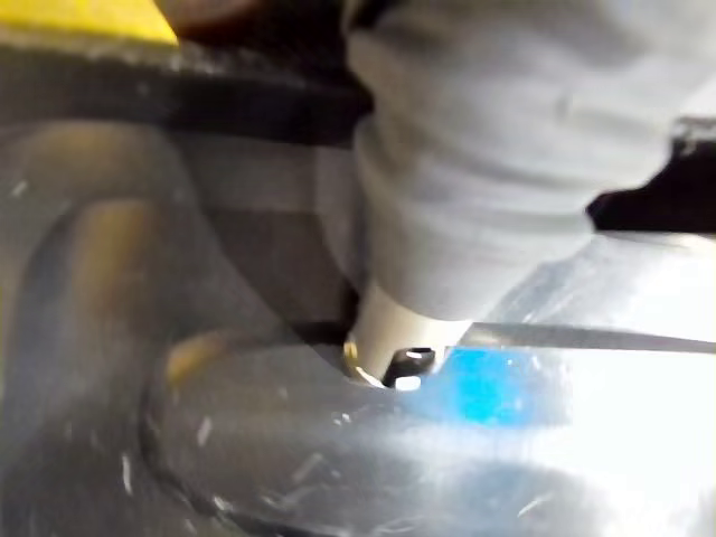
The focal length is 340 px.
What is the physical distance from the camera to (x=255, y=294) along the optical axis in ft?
0.335

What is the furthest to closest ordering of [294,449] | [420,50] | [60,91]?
[294,449], [60,91], [420,50]

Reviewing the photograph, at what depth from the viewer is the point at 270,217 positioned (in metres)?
0.106

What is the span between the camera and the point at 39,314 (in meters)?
0.104

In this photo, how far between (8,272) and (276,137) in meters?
0.084

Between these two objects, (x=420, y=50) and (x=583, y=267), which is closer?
(x=420, y=50)

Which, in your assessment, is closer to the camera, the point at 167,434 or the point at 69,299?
the point at 69,299

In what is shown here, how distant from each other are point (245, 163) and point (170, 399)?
0.312ft

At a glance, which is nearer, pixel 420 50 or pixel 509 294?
pixel 420 50

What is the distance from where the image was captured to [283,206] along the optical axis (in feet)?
0.359

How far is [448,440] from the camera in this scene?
107 mm

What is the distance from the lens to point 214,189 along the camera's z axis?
0.335 feet

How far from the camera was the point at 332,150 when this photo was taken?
11.7 cm

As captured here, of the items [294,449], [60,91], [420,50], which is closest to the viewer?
[420,50]

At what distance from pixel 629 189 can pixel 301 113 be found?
10.2 centimetres

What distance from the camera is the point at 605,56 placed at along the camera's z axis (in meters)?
0.047

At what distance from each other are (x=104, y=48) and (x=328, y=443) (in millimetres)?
121

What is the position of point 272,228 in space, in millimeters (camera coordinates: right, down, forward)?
(-30, -15, 105)

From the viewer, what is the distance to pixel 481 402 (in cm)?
10.3

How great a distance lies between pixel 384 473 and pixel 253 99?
120 millimetres

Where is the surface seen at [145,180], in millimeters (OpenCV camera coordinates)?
(-64, -28, 97)

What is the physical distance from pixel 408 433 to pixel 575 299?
0.063m

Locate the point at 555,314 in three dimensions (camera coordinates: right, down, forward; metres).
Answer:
(0.055, 0.011, 0.099)
